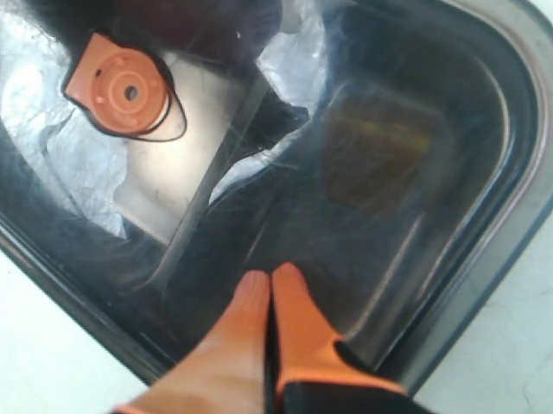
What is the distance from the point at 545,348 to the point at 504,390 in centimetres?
2.3

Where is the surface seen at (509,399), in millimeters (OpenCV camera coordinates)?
(90, 81, 165)

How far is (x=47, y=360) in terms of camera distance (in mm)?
236

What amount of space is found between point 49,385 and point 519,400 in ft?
0.756

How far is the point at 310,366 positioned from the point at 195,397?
0.067 feet

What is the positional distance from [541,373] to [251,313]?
0.442ft

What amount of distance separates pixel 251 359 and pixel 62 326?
19.9cm

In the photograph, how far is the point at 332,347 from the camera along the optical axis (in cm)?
7.9

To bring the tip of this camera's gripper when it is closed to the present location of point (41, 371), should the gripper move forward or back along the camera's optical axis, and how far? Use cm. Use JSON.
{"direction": "forward", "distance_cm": 11.7}

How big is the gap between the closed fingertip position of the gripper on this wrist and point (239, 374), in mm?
52

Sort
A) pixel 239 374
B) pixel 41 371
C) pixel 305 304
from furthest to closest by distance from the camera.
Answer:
1. pixel 41 371
2. pixel 305 304
3. pixel 239 374

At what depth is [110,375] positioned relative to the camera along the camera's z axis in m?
0.223

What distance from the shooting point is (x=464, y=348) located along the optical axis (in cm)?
17.1

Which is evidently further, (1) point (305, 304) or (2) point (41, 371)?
(2) point (41, 371)

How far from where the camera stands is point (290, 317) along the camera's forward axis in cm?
8.9

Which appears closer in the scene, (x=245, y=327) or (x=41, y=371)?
(x=245, y=327)

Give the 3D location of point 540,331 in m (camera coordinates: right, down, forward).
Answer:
(0.100, 0.054, 0.163)

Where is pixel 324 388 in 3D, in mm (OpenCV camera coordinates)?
(8, 30, 65)

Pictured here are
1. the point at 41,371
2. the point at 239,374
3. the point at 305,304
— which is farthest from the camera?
the point at 41,371

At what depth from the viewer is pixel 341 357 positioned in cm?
7.5

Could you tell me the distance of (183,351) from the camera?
7.31 inches

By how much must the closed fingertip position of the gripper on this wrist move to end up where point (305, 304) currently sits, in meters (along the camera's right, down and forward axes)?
(0.007, -0.006, -0.025)

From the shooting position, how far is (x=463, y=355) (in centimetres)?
17.1

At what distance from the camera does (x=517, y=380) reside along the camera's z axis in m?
0.164
